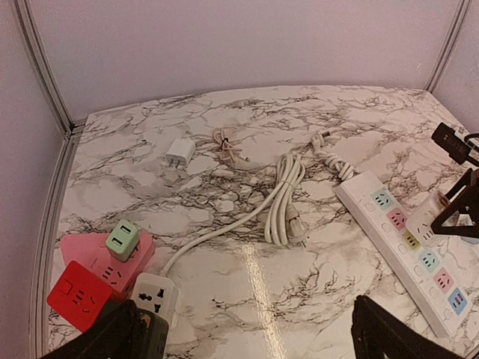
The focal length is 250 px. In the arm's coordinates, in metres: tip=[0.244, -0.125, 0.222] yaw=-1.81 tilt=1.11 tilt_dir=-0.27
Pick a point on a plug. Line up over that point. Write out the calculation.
Plug: pixel (180, 152)
Going straight down, the gripper lands at: (237, 342)
Gap right in the picture: about -0.099 m
Gap up in the picture: about 0.291 m
Picture right, in the arm's axes = (cos(yaw), sin(yaw)) = (cos(-1.81), sin(-1.81)) = (-0.237, -0.972)
Picture up, in the arm's axes = (-sin(yaw), cos(yaw)) = (0.972, -0.237)
Move = gap right * picture right + gap up * picture up = -0.099 * (-0.237, -0.972) + 0.291 * (0.972, -0.237) = (0.306, 0.027) m
Target = tip + move = (0.244, -0.125) + (0.306, 0.027) = (0.550, -0.098) m
Distance to move = sqrt(0.306^2 + 0.027^2) = 0.307 m
Lined up to begin with (within 0.02 m)? 0.307 >= 0.02, so no
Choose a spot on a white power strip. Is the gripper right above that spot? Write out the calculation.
White power strip: pixel (444, 304)
Going straight down, the gripper lands at: (237, 342)
Gap right in the picture: about 0.294 m
Gap up in the picture: about 0.005 m
Picture right, in the arm's axes = (cos(yaw), sin(yaw)) = (cos(-1.81), sin(-1.81)) = (-0.237, -0.972)
Picture up, in the arm's axes = (-sin(yaw), cos(yaw)) = (0.972, -0.237)
Move = gap right * picture right + gap up * picture up = 0.294 * (-0.237, -0.972) + 0.005 * (0.972, -0.237) = (-0.065, -0.287) m
Target = tip + move = (0.244, -0.125) + (-0.065, -0.287) = (0.179, -0.412) m
Distance to move = sqrt((-0.065)^2 + (-0.287)^2) = 0.294 m
Lined up (within 0.02 m)? 0.294 >= 0.02, so no
